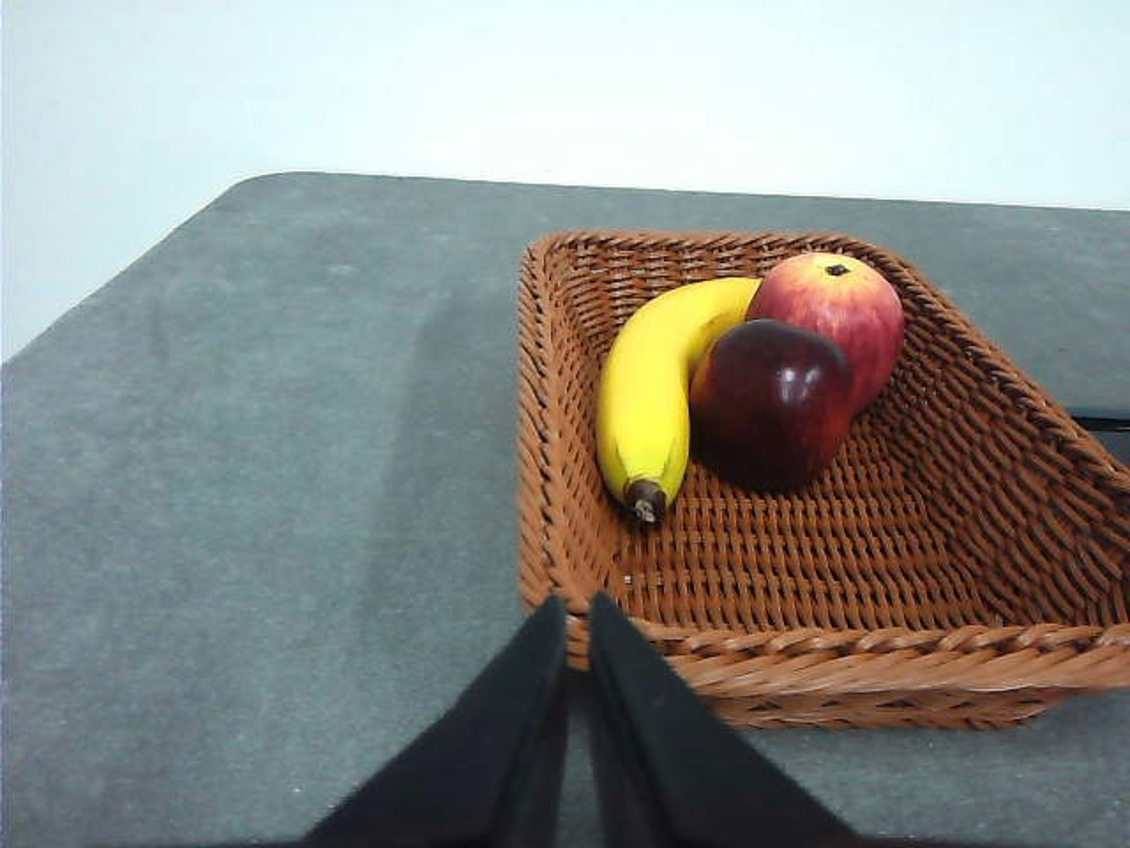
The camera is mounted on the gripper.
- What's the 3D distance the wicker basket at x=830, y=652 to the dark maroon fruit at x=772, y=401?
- ~5 inches
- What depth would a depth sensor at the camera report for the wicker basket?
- ~8 inches
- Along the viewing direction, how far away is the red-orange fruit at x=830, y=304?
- ~13 inches
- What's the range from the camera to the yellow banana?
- ~12 inches
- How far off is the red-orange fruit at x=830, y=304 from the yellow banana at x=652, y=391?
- ~3 inches
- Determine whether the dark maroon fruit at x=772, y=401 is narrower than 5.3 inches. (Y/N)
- Y
